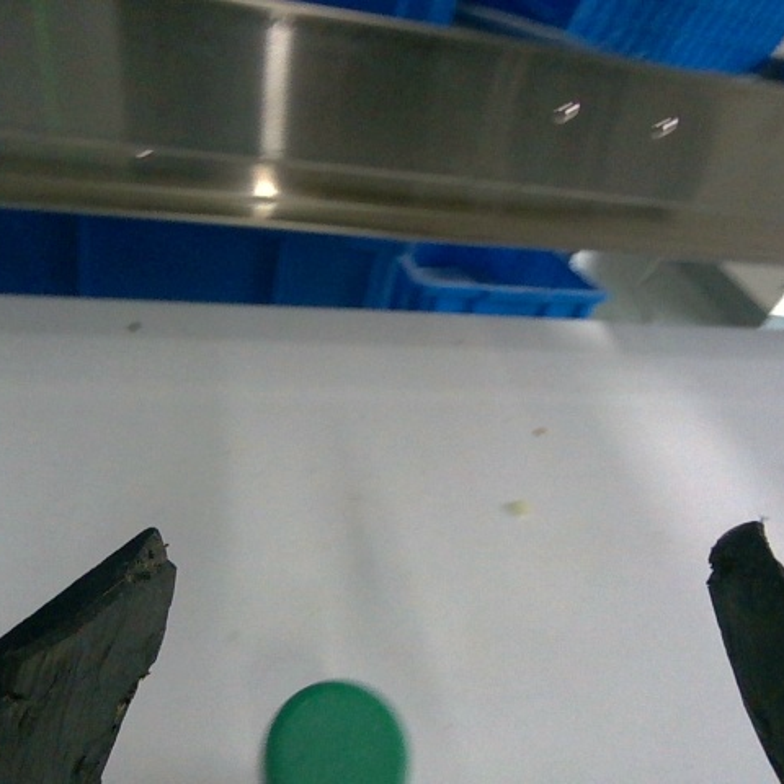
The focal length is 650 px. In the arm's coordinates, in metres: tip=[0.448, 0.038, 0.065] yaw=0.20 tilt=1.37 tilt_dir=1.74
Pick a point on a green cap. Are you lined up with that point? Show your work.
Green cap: pixel (335, 740)
Going straight down, the gripper lands at: (366, 758)
Offset right in the picture ≈ -0.008 m
Offset up in the picture ≈ 0.003 m
Picture right, in the arm's axes = (cos(yaw), sin(yaw)) = (cos(0.20), sin(0.20)) = (0.980, 0.199)
Picture up, in the arm's axes = (-sin(yaw), cos(yaw)) = (-0.199, 0.980)
Move = offset right · picture right + offset up · picture up = -0.008 · (0.980, 0.199) + 0.003 · (-0.199, 0.980) = (-0.008, 0.001) m
New position = tip + move = (0.448, 0.038) + (-0.008, 0.001) = (0.440, 0.039) m
Length of the move = √((-0.008)² + 0.001²) = 0.008 m
Lined up (within 0.02 m)? 0.008 < 0.02, so yes
